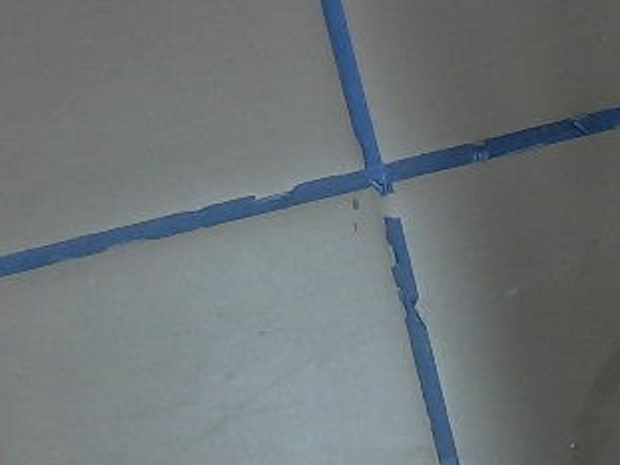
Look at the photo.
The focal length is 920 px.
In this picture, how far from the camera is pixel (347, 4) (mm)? 455
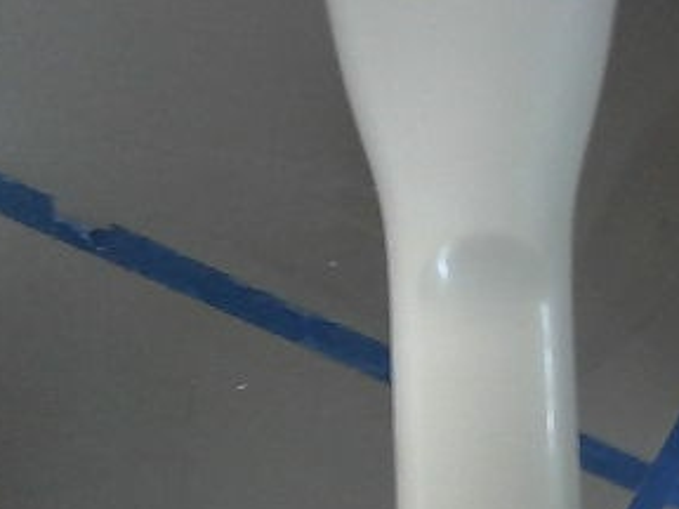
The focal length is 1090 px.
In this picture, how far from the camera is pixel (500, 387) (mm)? 113
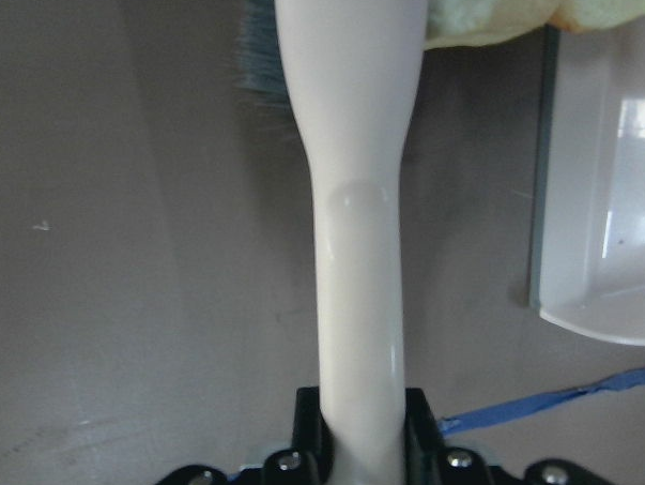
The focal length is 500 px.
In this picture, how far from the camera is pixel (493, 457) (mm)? 218
